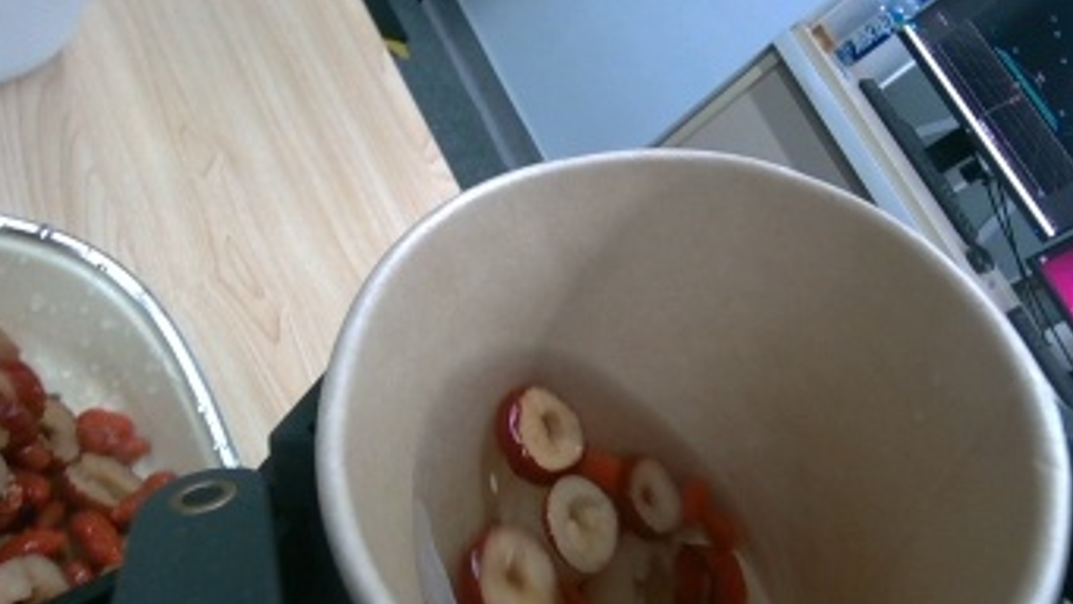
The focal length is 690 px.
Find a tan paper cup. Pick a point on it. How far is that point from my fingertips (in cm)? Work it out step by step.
Where the fingertips would meet: pixel (646, 351), depth: about 11.2 cm
Tan paper cup: pixel (684, 407), depth: about 12.7 cm
Ahead = object depth - fingertip depth = 12.7 - 11.2 = 1.5 cm
Right of the fingertips: about 0.8 cm
Down from the fingertips: about 1.1 cm
Distance = sqrt(ahead^2 + right^2 + down^2) = sqrt(1.5^2 + 0.8^2 + 1.1^2) = 2.0 cm
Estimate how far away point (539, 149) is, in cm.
172.2
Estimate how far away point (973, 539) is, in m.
0.073
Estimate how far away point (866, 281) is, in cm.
9.2
